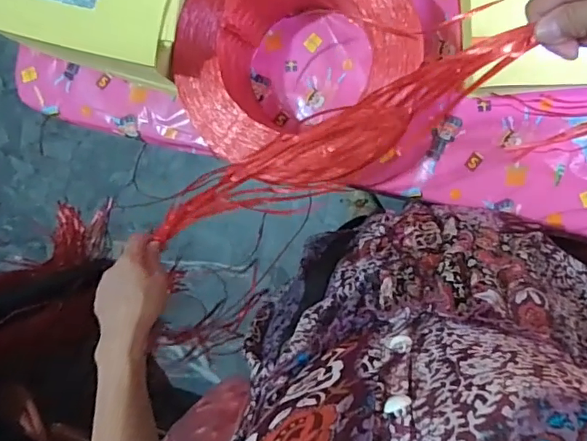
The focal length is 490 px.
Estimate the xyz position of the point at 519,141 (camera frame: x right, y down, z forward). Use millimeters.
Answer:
(275, -96, 563)

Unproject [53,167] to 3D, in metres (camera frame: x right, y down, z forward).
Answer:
(-0.685, -0.169, 1.513)

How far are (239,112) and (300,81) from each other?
131 millimetres

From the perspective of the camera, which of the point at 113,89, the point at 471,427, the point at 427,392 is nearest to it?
the point at 471,427

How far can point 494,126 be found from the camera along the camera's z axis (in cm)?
56.9

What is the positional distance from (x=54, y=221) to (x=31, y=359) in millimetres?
487

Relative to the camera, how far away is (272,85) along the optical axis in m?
0.63

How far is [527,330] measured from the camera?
0.29 metres

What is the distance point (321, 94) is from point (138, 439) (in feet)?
1.34

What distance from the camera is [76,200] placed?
1.55 meters

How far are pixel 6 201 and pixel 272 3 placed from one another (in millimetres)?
1322

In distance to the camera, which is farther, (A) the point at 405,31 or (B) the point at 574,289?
(A) the point at 405,31

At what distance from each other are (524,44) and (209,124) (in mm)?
348

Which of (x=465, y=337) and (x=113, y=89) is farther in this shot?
(x=113, y=89)

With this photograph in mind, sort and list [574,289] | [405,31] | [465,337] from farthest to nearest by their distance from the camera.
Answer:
1. [405,31]
2. [574,289]
3. [465,337]

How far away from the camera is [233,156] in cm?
55.3

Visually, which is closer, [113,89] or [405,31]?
[405,31]

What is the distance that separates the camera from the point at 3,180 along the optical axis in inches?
60.86

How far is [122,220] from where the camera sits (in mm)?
1536

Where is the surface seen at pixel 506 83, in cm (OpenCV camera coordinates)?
(25.8, -16.6, 55.3)

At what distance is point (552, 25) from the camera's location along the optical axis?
276 mm

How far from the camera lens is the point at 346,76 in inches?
23.82

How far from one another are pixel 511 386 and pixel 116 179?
1.45m
